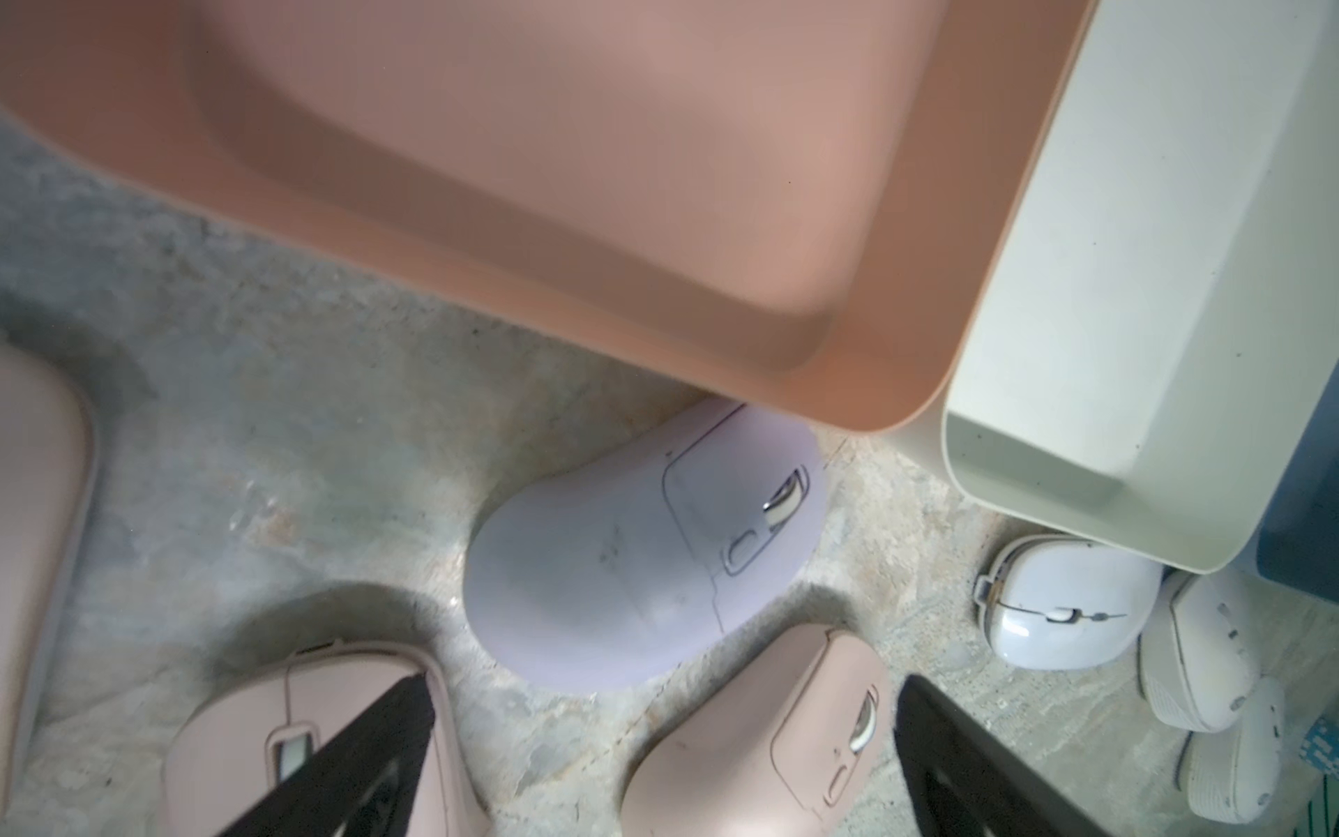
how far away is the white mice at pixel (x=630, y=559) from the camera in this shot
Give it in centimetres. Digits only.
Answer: 11.4
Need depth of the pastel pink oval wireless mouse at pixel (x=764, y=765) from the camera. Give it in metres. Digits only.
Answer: 0.151
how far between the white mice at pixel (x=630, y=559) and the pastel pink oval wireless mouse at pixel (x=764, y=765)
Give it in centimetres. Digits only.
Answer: 9.0
